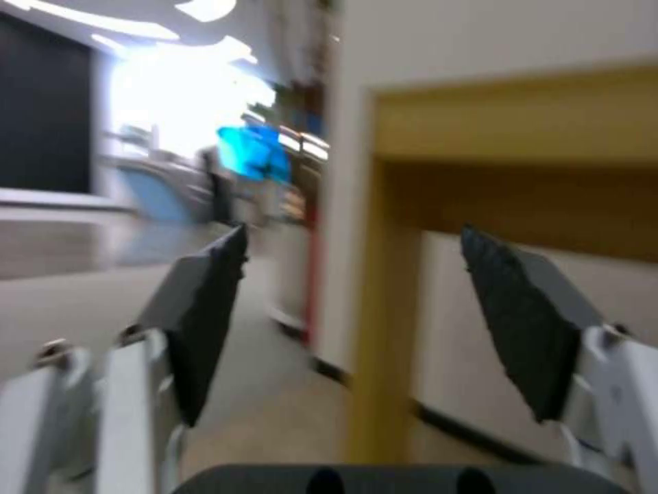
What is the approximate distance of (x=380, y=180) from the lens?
61.8 centimetres

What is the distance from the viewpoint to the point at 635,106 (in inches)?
15.75

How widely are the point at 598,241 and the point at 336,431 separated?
32.87 inches

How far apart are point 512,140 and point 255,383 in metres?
1.162

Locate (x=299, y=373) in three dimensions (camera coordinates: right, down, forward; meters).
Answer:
(-0.136, 0.406, 1.453)

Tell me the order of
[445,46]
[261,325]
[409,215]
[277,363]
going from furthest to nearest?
[261,325], [277,363], [445,46], [409,215]

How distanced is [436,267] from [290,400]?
651mm

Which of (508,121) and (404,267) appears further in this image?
(404,267)

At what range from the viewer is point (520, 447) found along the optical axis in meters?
1.019

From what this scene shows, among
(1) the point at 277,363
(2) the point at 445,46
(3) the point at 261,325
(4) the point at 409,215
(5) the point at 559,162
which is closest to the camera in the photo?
(5) the point at 559,162

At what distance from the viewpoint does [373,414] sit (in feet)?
2.280

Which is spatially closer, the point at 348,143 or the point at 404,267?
the point at 404,267

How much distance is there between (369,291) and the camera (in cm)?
63.2

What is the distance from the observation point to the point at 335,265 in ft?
4.586

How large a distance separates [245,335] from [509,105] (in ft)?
5.136

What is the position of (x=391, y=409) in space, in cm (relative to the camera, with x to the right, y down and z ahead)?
(14.4, 28.3, 78.2)

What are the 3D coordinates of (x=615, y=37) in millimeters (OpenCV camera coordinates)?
(734, -410, 848)

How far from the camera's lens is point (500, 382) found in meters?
1.049

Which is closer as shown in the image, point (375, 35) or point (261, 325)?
point (375, 35)

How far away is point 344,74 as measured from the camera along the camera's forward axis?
1330mm

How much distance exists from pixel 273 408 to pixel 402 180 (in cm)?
81.9

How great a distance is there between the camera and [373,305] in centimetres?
64.8

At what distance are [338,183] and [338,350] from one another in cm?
52.4
